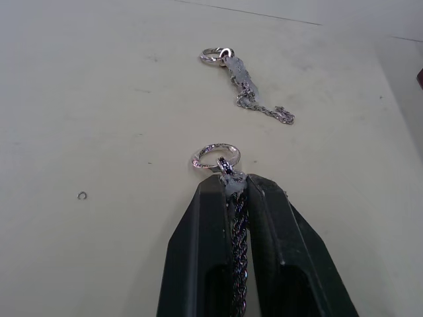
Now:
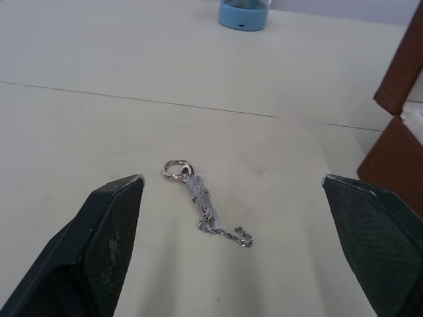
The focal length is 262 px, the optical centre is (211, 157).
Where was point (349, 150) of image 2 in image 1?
[410, 59]
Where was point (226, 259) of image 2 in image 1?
[265, 131]
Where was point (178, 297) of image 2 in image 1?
[213, 154]
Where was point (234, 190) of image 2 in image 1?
[276, 79]
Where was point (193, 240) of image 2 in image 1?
[231, 113]
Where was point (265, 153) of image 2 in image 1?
[311, 53]
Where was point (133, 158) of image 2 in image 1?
[170, 45]
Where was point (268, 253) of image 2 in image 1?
[310, 132]
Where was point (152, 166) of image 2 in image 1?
[190, 53]
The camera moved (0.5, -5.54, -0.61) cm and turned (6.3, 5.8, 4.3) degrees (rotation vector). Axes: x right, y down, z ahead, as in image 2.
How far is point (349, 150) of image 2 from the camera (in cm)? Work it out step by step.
Same point in image 1: (410, 59)
Lens distortion: small
Corrected for the turn = (410, 59) rotated by (-6.3, -5.8, -4.3) degrees = (359, 84)
Shift in y = 84 − 150 = -66 px
Pixels from centre = 84 − 157 = -73 px
Depth = (focal length × move down − pixels from centre × move ahead) / shift = (262 × (-5.54) − (-73) × (-0.61)) / (-66) = (-1451.48 − 44.53) / (-66) = -1496.01 / (-66) = 22.7 cm
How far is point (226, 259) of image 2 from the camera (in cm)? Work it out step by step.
Same point in image 1: (265, 131)
Lens distortion: small
Corrected for the turn = (265, 131) rotated by (-6.3, -5.8, -4.3) degrees = (237, 157)
Shift in y = 157 − 259 = -102 px
Pixels from centre = 157 − 157 = 0 px
Depth = (focal length × move down − pixels from centre × move ahead) / shift = (262 × (-5.54) − 0 × (-0.61)) / (-102) = (-1451.48 − 0) / (-102) = -1451.48 / (-102) = 14.2 cm
